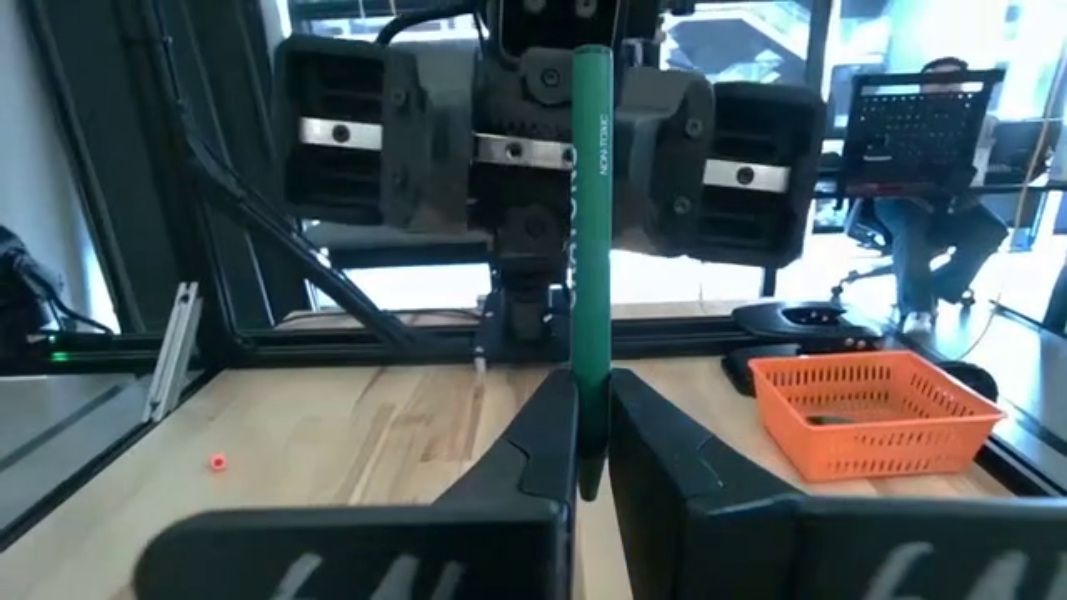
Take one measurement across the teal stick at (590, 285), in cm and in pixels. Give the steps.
Physical size ≈ 8.2 cm
Endpoints: (588, 499), (593, 45)
Apparent size = √((593 − 588)² + (499 − 45)²) = 454 px
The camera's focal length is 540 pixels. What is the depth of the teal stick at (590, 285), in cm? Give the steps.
Depth = focal length × physical size / apparent size = 540 × 8.2 / 454 = 9.8 cm
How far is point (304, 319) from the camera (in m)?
0.740
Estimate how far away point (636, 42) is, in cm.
21.5
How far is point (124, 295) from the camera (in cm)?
241.3
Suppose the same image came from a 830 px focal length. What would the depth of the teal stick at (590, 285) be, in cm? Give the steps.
Depth = focal length × physical size / apparent size = 830 × 8.2 / 454 = 15.0 cm
